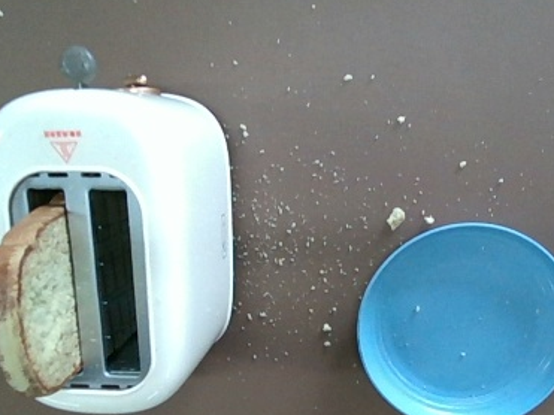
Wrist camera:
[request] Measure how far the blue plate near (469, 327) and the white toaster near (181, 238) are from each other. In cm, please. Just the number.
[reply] 28.5
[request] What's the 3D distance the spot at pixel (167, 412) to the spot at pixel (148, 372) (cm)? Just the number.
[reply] 20.6
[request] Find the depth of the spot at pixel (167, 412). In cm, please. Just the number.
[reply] 57.1
